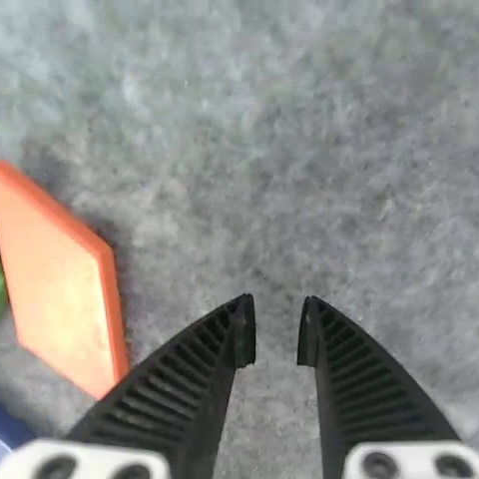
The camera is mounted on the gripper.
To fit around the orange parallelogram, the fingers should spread twenty-seven millimetres.
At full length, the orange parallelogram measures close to fifty-four millimetres.
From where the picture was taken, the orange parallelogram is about one hundred fourteen millimetres away.
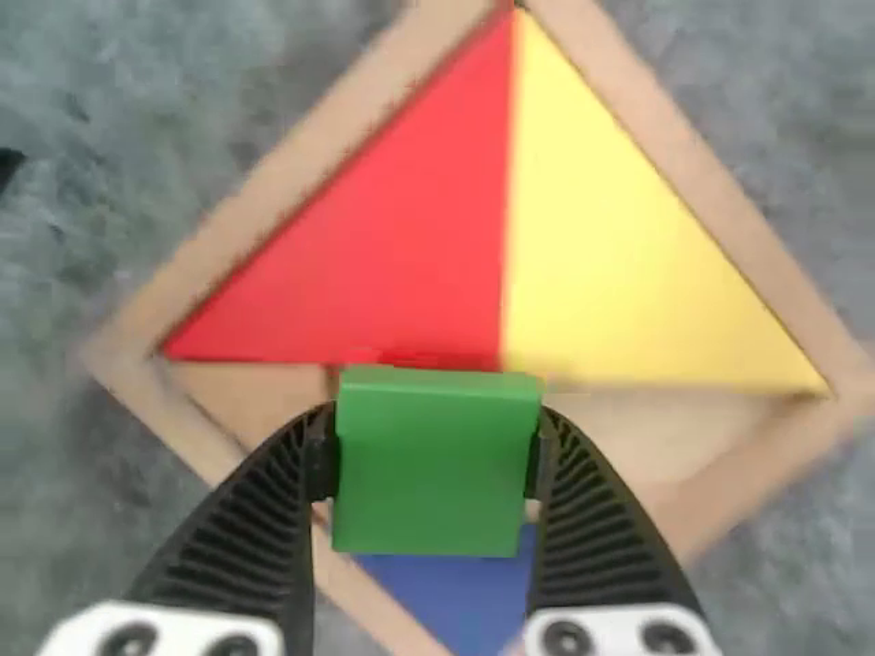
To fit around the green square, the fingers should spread thirty-four millimetres.
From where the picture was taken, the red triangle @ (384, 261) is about one hundred twenty-five millimetres away.
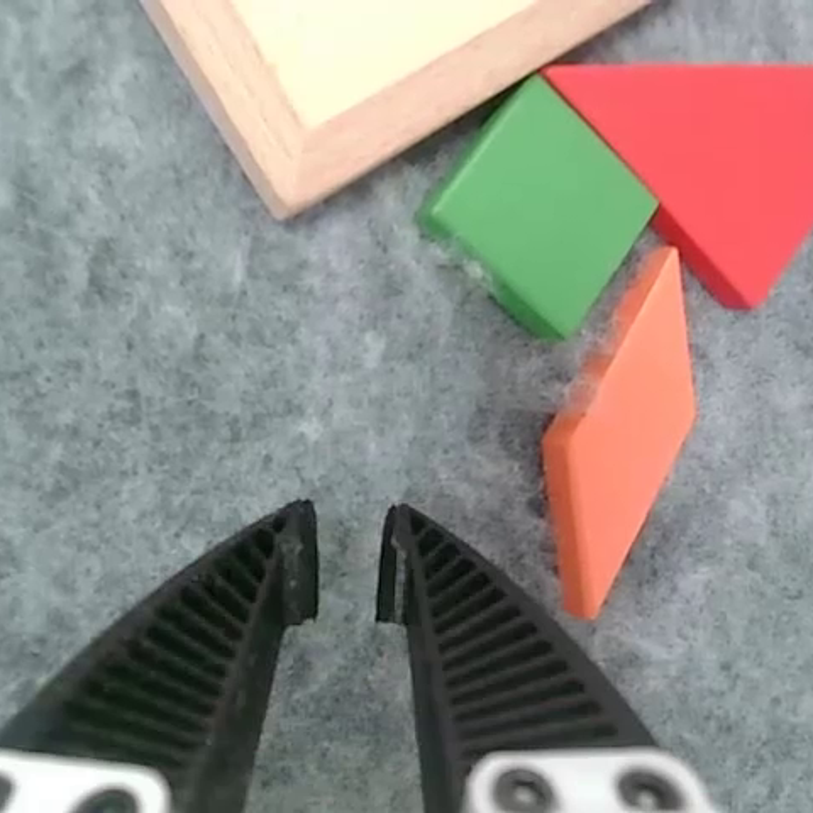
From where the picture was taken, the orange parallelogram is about one hundred forty-one millimetres away.
